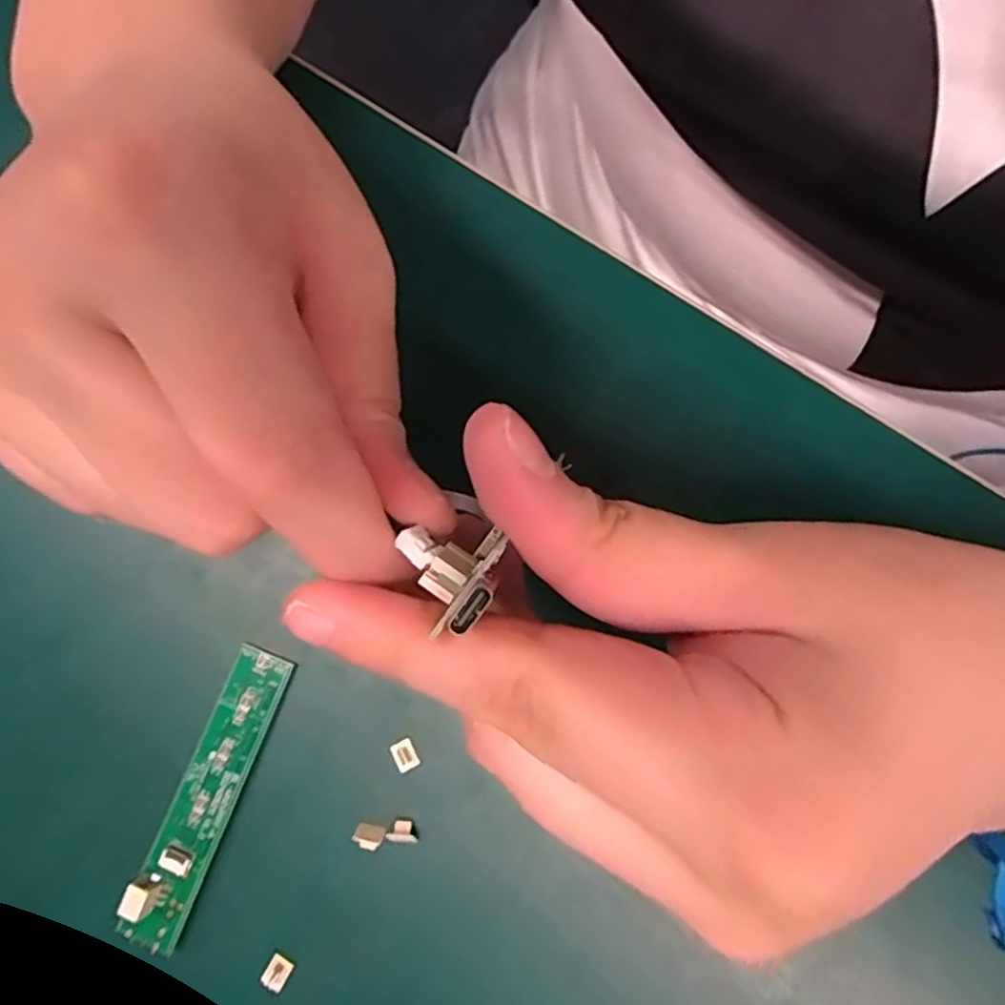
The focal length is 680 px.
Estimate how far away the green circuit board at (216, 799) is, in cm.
19.4
